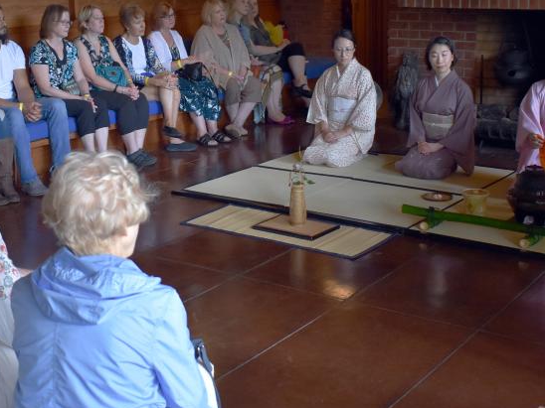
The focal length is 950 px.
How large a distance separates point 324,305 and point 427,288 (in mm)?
521

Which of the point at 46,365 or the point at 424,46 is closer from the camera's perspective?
the point at 46,365

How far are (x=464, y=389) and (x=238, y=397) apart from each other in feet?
2.67

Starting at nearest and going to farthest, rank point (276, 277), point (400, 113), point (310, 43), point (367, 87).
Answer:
point (276, 277) → point (367, 87) → point (400, 113) → point (310, 43)

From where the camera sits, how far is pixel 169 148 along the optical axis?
24.7 ft

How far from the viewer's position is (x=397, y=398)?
340 centimetres

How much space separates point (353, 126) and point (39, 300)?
4.97m

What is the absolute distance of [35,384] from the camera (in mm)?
1986

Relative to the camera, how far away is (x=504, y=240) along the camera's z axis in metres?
5.04

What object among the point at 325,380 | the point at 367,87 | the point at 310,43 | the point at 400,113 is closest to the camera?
the point at 325,380

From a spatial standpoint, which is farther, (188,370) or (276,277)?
(276,277)

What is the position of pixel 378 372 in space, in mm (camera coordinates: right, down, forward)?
(396, 634, 3604)

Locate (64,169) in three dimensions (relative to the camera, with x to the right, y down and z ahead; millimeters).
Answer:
(-454, -76, 2038)

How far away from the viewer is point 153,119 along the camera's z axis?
7.65 m

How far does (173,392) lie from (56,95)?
199 inches

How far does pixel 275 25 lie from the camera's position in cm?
979

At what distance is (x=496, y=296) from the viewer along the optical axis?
4.34 meters

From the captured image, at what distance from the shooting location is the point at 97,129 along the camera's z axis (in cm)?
687

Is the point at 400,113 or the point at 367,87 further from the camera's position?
the point at 400,113

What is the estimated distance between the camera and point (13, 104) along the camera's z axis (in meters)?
6.36

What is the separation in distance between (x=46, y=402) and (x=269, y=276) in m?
2.70

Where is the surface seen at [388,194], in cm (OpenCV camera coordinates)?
(73, -6, 598)

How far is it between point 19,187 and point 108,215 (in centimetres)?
462
